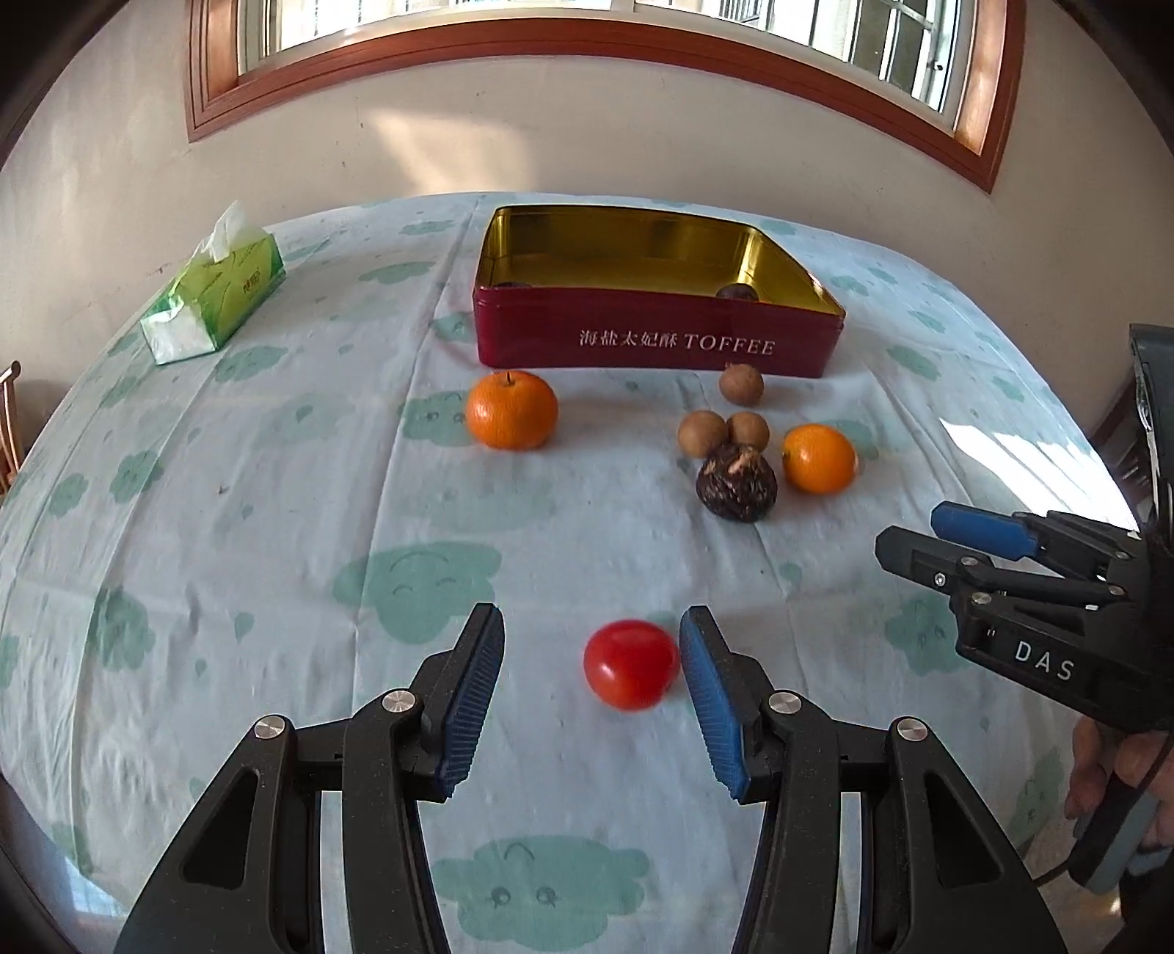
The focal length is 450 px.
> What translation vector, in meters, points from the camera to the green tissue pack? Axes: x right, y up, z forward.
(-0.303, 0.194, 0.259)
